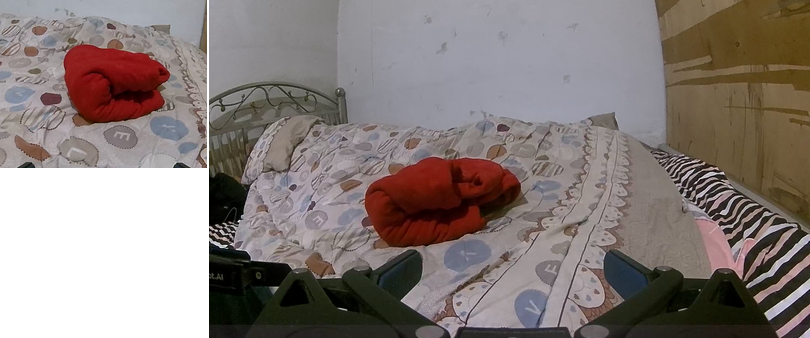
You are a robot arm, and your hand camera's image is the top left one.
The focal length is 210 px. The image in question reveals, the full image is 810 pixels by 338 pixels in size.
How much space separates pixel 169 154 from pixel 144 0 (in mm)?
1534

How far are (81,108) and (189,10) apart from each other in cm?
161.4

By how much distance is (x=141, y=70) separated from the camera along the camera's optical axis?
0.364m

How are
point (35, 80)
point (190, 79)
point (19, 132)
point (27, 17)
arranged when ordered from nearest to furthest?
point (19, 132) → point (35, 80) → point (190, 79) → point (27, 17)

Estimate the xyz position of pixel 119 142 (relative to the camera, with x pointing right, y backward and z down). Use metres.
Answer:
(0.026, -0.331, 0.094)

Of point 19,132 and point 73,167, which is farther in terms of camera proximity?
point 19,132

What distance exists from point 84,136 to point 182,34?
1.603 metres

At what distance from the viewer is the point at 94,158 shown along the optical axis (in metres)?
0.297

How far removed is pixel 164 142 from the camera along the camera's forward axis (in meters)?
0.330

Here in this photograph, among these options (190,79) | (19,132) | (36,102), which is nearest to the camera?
(19,132)

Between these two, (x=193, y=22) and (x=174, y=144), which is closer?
(x=174, y=144)

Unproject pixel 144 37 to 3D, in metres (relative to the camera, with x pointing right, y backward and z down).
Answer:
(0.172, -0.886, -0.203)

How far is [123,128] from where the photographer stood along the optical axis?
36.4 cm

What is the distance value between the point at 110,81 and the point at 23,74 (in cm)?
30.6

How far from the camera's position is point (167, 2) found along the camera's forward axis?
1597 millimetres

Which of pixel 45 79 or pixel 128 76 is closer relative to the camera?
pixel 128 76

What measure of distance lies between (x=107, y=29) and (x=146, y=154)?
0.652 meters

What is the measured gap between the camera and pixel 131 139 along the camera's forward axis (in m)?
0.339

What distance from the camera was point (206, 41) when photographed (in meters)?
1.589

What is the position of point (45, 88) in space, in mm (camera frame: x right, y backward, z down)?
(-131, -466, 9)

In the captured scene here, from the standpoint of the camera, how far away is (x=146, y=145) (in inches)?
12.80

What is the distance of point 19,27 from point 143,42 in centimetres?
50.7

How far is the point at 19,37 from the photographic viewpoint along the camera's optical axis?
2.466 feet
